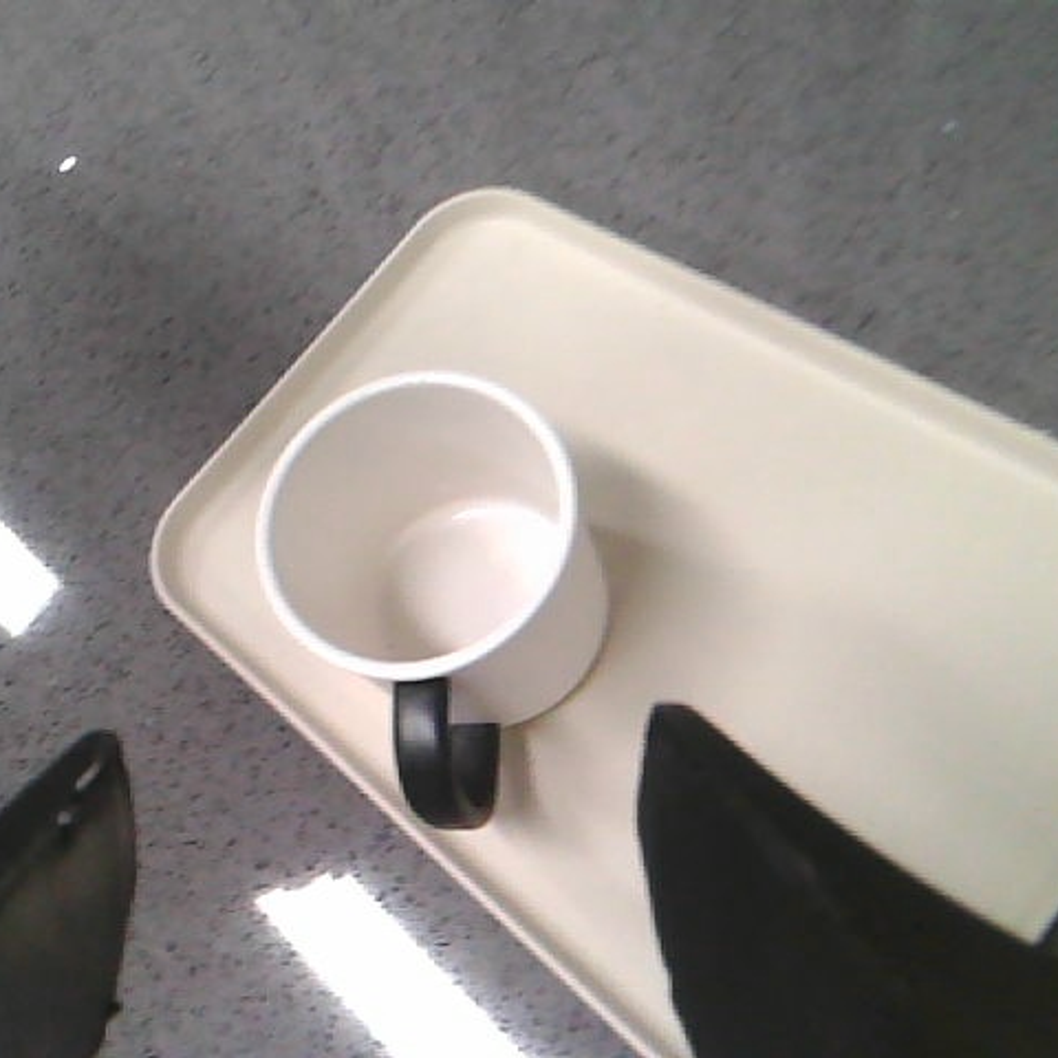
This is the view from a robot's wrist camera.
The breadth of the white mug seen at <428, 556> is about 7.9 centimetres.
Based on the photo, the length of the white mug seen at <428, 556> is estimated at 11.5 centimetres.
